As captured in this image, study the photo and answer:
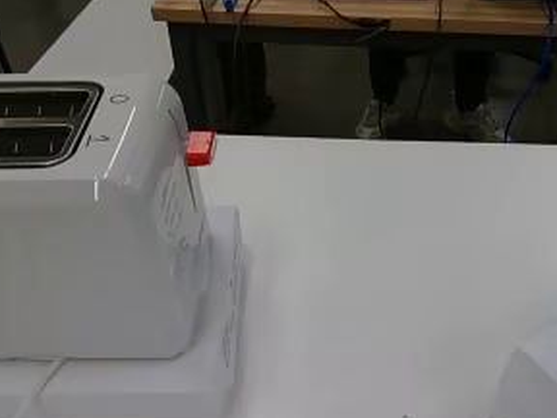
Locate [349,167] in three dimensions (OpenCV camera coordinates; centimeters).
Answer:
(9.0, -5.3, 74.9)

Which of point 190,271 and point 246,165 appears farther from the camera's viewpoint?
point 246,165

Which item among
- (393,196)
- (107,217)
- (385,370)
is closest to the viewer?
(107,217)

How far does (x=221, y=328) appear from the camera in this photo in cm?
49.8

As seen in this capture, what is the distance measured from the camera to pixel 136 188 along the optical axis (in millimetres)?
377

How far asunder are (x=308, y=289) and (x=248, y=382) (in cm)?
12.0

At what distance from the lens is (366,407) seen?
0.496m

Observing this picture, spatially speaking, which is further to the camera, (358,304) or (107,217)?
(358,304)

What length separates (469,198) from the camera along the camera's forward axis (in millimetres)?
686

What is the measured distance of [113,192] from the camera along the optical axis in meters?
0.369

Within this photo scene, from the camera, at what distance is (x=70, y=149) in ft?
1.266

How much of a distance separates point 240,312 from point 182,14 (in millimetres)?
838

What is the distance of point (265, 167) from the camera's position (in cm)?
76.0

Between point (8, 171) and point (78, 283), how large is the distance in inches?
3.65

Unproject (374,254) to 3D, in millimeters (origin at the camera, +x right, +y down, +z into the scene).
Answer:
(103, 49, 630)

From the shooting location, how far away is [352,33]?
115.1 centimetres

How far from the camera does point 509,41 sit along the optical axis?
43.09 inches

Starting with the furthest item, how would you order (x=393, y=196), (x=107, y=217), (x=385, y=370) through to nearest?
1. (x=393, y=196)
2. (x=385, y=370)
3. (x=107, y=217)

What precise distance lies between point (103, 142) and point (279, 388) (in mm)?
263

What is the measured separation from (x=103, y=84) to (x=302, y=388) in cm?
30.1

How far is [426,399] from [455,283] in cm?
13.7

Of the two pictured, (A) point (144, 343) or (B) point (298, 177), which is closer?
(A) point (144, 343)

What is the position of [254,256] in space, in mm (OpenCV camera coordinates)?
(-26, 52, 641)
